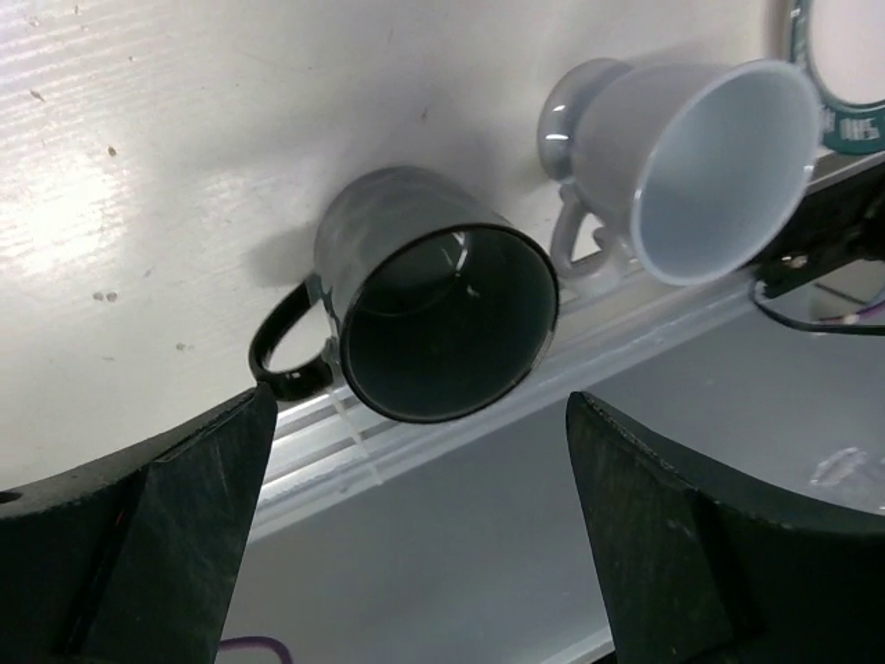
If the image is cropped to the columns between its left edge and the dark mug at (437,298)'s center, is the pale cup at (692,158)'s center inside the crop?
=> no
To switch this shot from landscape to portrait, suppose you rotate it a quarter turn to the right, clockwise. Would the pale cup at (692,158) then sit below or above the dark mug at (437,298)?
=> below
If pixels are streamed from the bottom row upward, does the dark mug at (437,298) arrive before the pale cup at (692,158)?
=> yes
